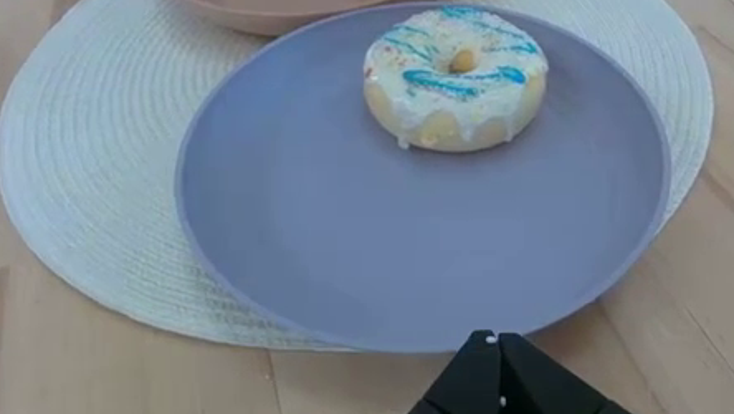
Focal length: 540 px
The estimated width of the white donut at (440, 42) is 0.077 meters.
